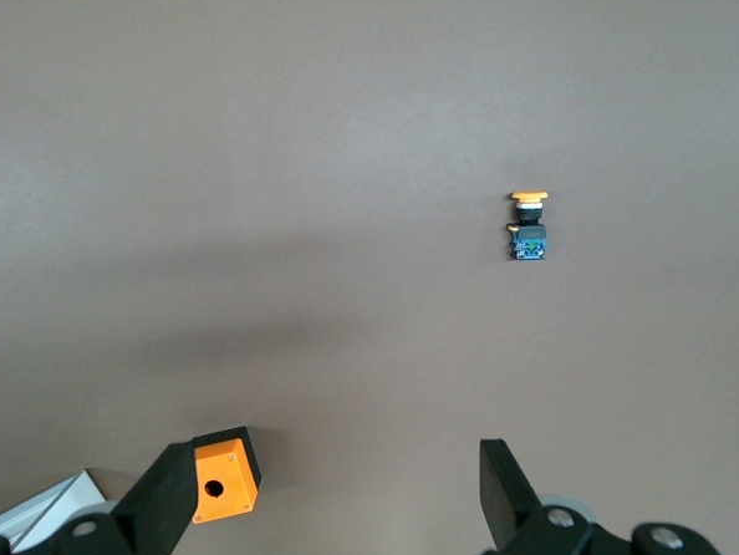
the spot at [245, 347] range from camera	23 in
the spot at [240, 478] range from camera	22 in
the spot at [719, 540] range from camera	26 in
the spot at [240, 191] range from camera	22 in
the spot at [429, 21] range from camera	21 in
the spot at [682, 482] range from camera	25 in
